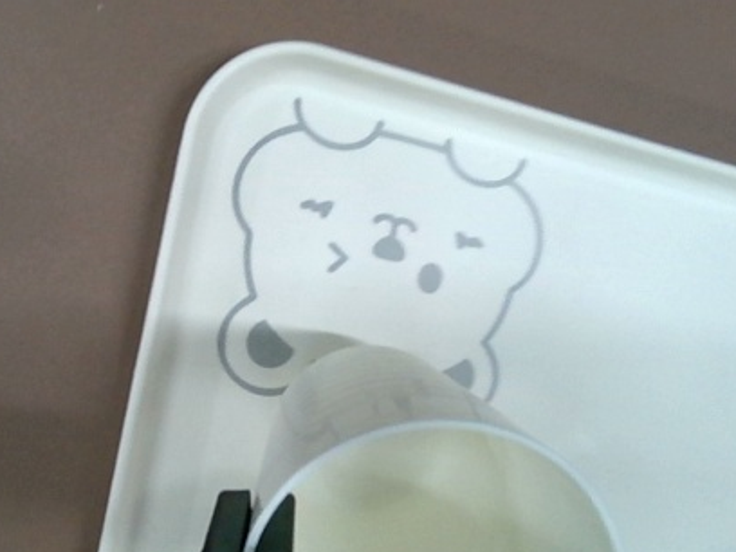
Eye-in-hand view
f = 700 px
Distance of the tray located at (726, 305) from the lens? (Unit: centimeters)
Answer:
26.0cm
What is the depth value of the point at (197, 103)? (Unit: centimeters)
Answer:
19.4cm
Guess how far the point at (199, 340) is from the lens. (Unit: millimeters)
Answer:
205mm
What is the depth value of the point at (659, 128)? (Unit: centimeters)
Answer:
25.1cm
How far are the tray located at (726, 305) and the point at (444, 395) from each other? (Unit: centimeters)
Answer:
15.2cm
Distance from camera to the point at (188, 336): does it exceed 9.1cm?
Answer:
Yes
